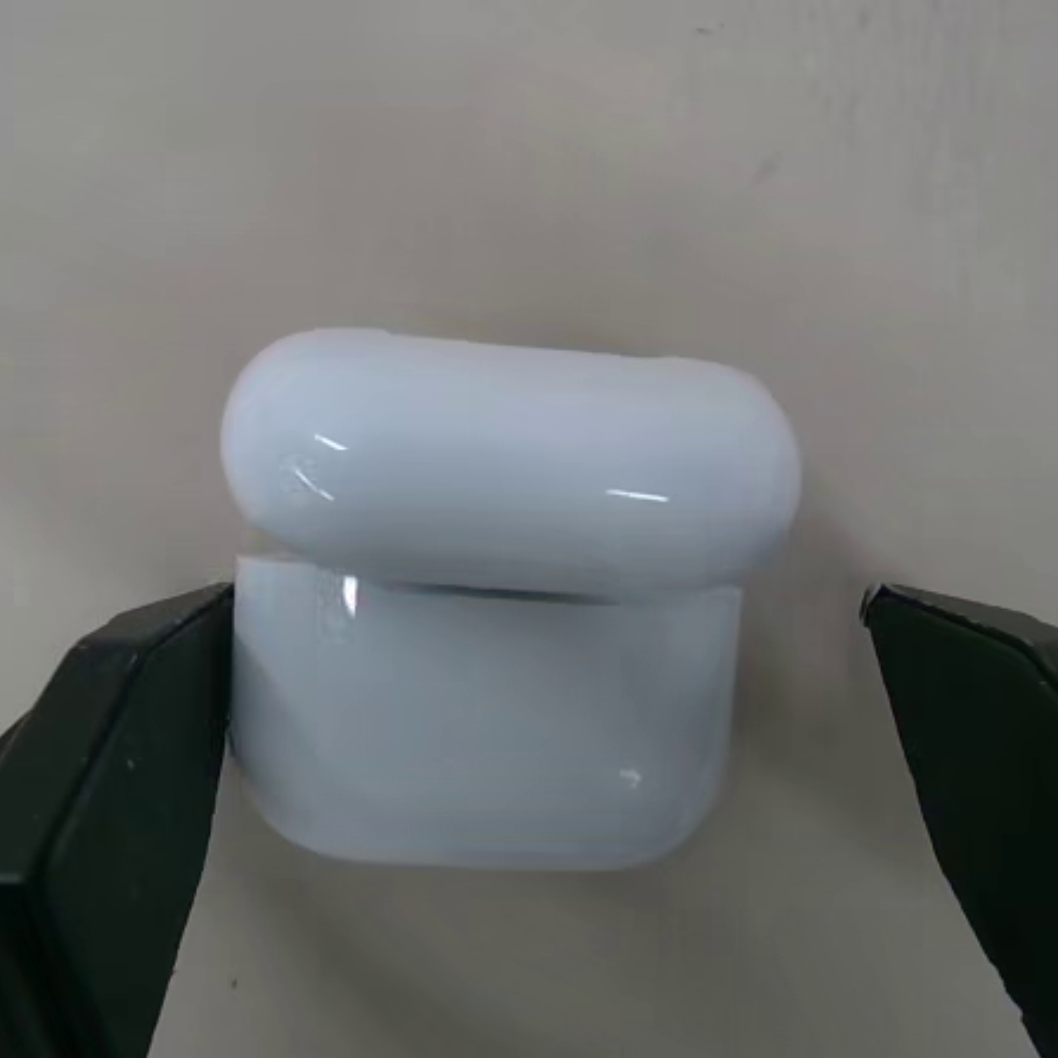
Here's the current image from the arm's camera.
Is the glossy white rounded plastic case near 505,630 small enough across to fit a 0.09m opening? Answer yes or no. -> Yes
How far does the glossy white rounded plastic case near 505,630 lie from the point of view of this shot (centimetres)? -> About 9cm
